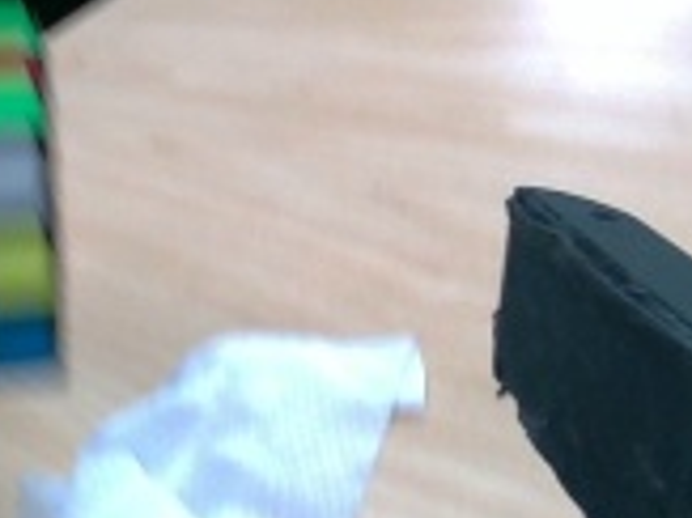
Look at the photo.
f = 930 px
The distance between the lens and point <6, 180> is 14.7 cm.
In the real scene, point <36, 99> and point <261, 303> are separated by 16.9 cm, point to point.
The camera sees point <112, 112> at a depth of 44.3 cm.
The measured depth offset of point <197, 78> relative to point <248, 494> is 19.8 cm.
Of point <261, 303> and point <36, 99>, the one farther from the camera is point <261, 303>.
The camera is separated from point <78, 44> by 51.8 cm.
